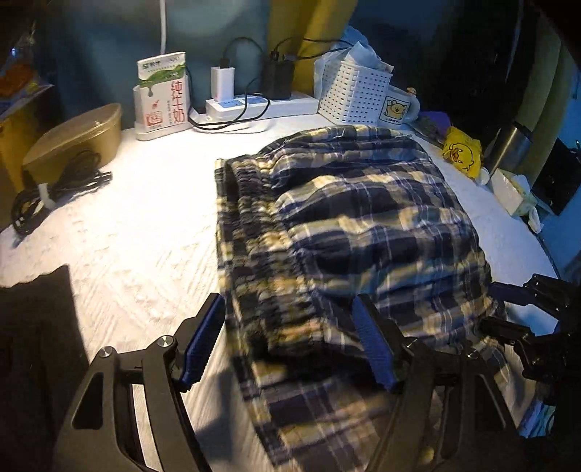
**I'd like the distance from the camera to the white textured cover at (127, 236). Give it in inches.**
about 5.9 in

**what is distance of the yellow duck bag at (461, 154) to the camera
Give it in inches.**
about 11.7 in

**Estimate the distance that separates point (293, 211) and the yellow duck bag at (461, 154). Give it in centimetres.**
about 38.5 cm

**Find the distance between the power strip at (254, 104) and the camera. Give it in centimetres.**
about 29.0 cm

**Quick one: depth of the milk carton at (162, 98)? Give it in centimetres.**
about 21.7 cm

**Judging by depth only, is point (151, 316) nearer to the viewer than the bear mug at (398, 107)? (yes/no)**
yes

